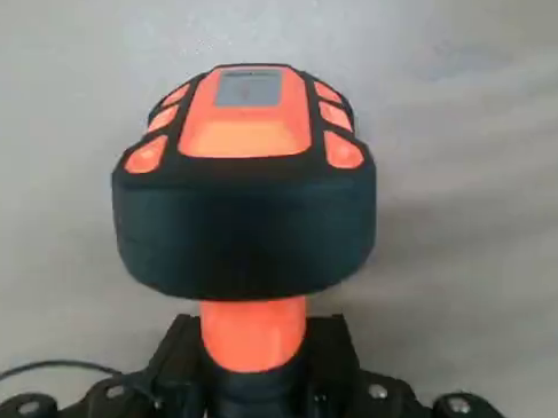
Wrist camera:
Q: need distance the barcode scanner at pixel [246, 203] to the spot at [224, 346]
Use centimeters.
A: 4.6 centimeters
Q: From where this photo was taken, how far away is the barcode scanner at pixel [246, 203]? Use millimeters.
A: 80 millimeters
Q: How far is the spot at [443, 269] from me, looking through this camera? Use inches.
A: 8.0 inches
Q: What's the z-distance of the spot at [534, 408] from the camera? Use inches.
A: 8.4 inches
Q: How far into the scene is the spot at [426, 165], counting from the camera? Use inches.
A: 7.7 inches
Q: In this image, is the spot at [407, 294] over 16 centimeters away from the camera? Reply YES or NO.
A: YES
